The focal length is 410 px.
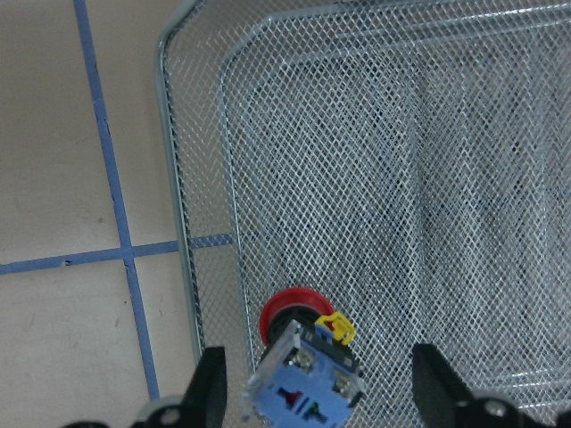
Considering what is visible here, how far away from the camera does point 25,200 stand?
37.4cm

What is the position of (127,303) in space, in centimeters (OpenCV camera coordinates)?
(-15.1, 8.6, 38.1)

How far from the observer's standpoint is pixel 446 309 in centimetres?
34.7

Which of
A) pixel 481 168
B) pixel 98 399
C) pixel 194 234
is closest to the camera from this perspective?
pixel 481 168

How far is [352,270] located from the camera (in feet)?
1.137

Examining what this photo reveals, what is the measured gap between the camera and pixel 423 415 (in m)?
0.141

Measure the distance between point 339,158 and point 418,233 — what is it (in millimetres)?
90

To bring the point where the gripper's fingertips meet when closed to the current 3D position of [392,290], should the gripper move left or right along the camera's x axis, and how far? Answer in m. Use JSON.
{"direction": "right", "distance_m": 0.075}

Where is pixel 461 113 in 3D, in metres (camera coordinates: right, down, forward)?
(0.139, -0.079, 0.334)

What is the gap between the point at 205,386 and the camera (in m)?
0.123

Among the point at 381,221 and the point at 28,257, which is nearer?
the point at 381,221

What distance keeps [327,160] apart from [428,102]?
9.3 cm

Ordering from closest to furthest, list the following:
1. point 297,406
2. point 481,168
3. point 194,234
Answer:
point 297,406 < point 481,168 < point 194,234

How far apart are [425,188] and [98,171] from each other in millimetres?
284

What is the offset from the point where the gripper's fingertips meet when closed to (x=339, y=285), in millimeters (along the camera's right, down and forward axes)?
(30, 3, 189)

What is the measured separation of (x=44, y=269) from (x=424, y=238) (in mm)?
343

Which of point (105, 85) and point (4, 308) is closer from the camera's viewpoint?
point (105, 85)

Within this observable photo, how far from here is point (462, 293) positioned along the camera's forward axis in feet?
1.131

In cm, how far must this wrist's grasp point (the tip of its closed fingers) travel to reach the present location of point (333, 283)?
19.1

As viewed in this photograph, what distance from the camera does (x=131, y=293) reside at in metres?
0.380

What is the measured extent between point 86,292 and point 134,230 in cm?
7.6

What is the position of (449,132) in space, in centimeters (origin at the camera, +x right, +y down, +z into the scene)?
(12.9, -6.4, 33.6)

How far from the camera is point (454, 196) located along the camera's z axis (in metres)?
0.341

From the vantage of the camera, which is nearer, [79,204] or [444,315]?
[444,315]

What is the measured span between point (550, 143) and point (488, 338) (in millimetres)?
170

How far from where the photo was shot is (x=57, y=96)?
14.24 inches

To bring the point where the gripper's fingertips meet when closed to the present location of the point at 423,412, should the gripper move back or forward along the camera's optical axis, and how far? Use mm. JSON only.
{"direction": "back", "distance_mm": 19}
